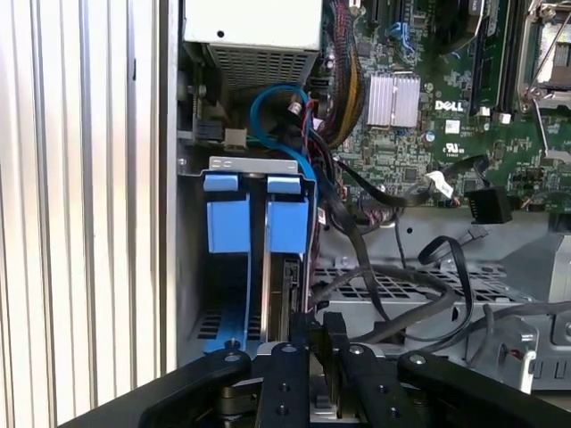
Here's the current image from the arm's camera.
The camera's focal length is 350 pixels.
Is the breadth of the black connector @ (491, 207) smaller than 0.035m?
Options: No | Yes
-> Yes
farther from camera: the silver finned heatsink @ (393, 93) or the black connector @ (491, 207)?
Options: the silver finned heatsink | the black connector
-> the silver finned heatsink
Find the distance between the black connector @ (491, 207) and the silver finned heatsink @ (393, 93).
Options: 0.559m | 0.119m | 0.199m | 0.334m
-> 0.199m
